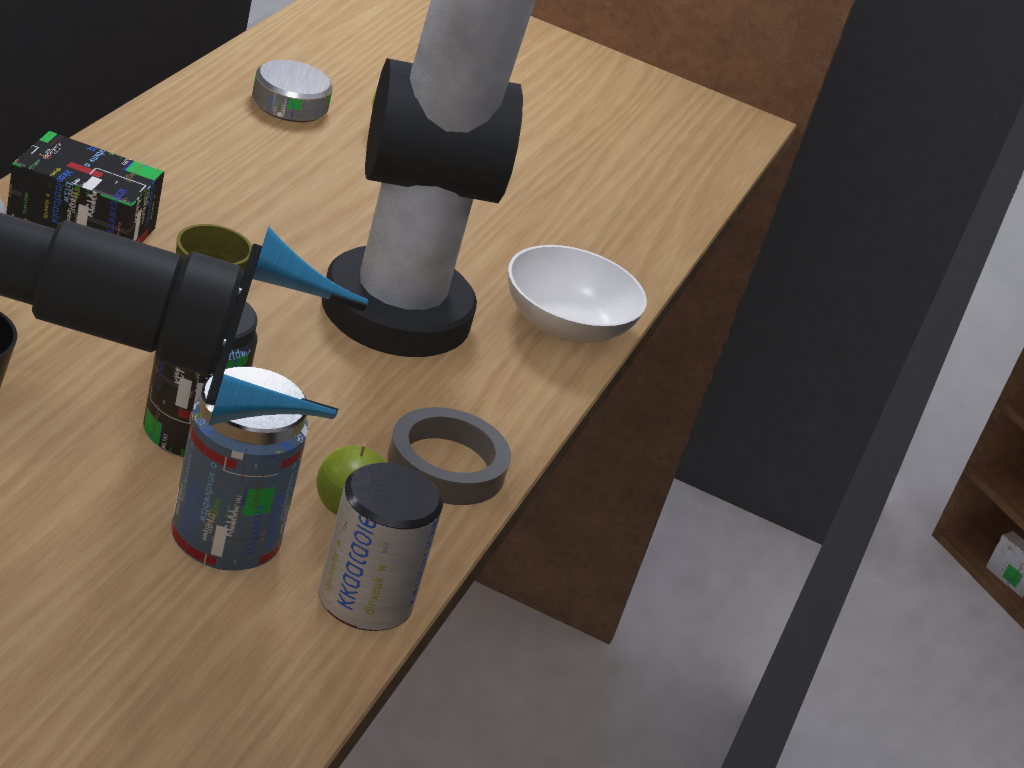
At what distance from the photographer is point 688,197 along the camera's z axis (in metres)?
2.12

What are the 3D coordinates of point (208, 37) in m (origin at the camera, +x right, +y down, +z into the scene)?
(-0.409, -0.467, 2.512)

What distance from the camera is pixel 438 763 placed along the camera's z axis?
2.56 m

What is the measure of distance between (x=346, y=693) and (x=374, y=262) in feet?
1.61

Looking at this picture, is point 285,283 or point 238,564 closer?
point 285,283

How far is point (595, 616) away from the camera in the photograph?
283.6 cm

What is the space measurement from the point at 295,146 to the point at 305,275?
2.776ft

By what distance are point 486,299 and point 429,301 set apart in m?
0.12

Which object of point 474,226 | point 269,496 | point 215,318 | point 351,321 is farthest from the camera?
point 474,226

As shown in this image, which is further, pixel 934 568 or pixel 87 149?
pixel 934 568

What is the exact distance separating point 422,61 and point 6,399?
0.45 meters

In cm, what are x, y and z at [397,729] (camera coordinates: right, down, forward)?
(-15.9, 48.1, 259.5)

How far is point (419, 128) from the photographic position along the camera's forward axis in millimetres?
1598

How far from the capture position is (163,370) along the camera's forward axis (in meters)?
1.48

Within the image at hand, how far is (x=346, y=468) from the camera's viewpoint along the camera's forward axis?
1.47 m

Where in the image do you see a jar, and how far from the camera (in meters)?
[238, 480], 1.362 meters

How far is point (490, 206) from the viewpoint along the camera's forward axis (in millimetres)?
1984

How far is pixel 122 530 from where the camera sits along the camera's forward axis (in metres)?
1.43

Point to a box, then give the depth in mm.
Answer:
(84, 188), 1689 mm
